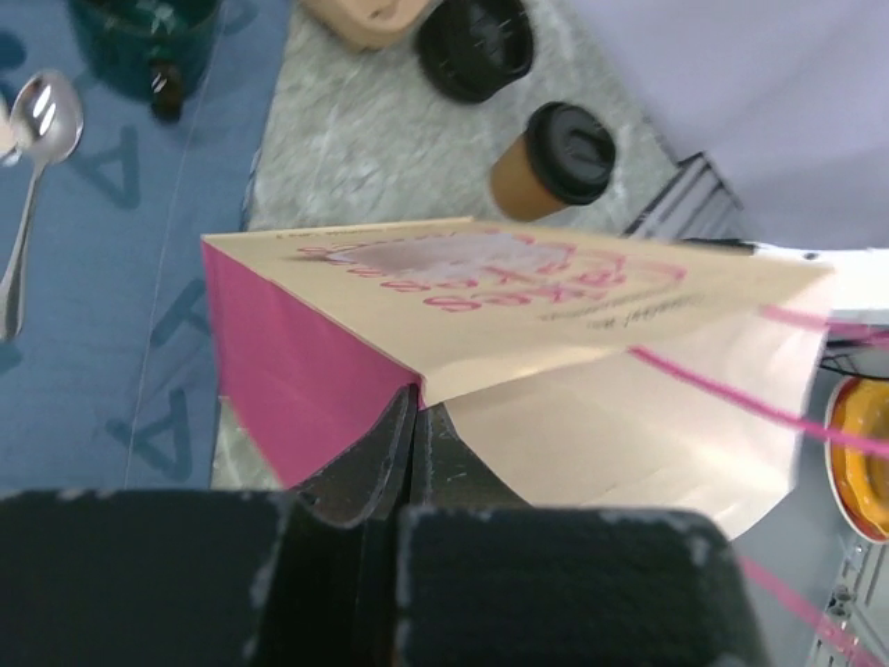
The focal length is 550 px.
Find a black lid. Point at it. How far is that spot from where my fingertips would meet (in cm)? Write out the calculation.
Where the fingertips would meet: pixel (421, 401), depth ≈ 14.9 cm
Black lid: pixel (572, 152), depth ≈ 43.5 cm
Ahead = object depth − fingertip depth = 43.5 − 14.9 = 28.6 cm
Right of the fingertips ≈ 11.0 cm
Down from the fingertips ≈ -16.6 cm
Distance = √(ahead² + right² + down²) = √(28.6² + 11.0² + (-16.6)²) = 34.8 cm
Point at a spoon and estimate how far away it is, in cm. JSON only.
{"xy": [47, 111], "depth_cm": 34.1}
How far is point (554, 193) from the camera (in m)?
0.439
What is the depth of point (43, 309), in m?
0.334
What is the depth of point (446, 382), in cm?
13.6
